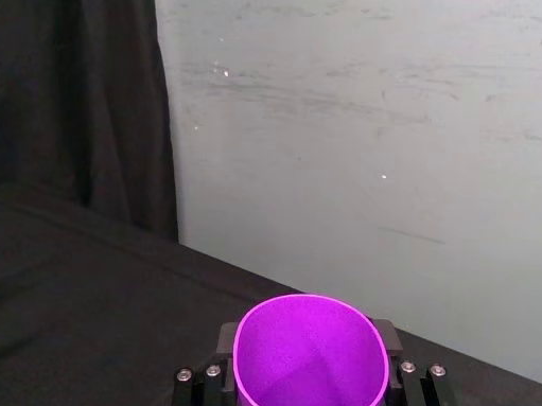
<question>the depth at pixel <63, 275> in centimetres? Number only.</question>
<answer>47.6</answer>
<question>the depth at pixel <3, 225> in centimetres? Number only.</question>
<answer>59.3</answer>
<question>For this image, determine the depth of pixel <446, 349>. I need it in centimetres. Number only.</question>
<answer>36.3</answer>
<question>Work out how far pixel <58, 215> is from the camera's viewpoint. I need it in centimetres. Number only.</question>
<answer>62.4</answer>
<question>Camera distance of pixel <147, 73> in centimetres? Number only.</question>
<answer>79.5</answer>
